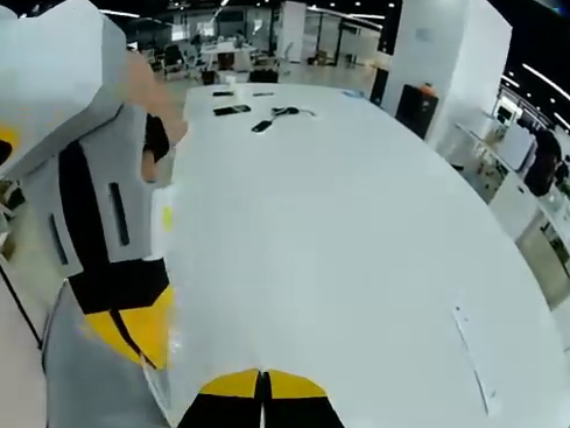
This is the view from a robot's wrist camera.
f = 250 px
- depth of the spot at (x=308, y=47) relative to the spot at (x=400, y=271), how much more
Reply in plain English.
- Relative to the spot at (x=400, y=271), the spot at (x=308, y=47) is further back by 4851 mm.
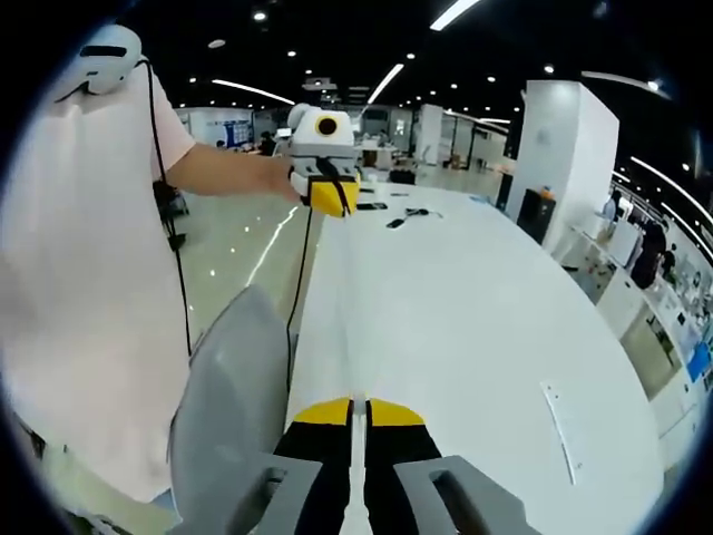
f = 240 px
- depth of the spot at (x=310, y=89) relative to the spot at (x=548, y=363), how much more
Reply in plain English.
- Relative to the spot at (x=548, y=363), the spot at (x=310, y=89) is further back by 3958 mm.
